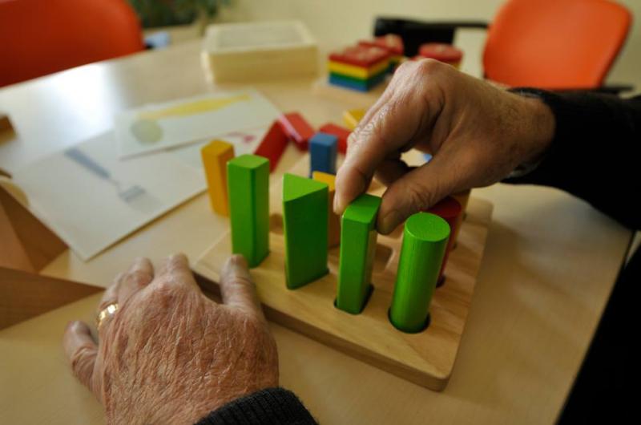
Prompt: Compute the depth of the yellow wooden block at column 332, row 216 in camera coordinates. Roughly is fine. Say it as you would aloud.
Response: fifteen inches

Prompt: Farther one, the green cylinder block at column 418, row 270 or the white plastic container at column 259, row 51?
Response: the white plastic container

Prompt: How far away does the green wooden block at column 356, row 252 sit from the point where this was shot? Roughly is fine. Say it as you would aloud.
Response: twelve inches

